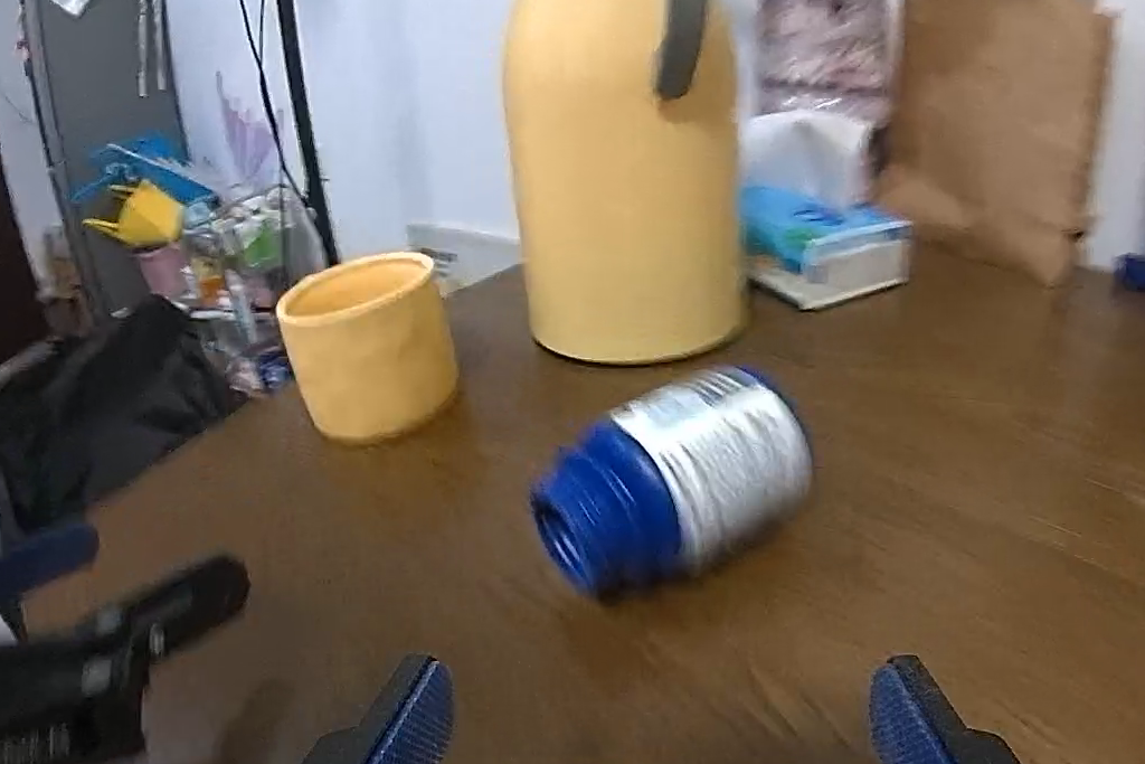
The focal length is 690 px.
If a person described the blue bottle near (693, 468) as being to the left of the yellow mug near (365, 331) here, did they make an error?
Yes.
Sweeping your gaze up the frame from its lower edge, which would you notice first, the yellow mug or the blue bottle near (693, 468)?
The blue bottle.
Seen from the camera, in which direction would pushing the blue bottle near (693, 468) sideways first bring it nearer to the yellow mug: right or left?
Left.
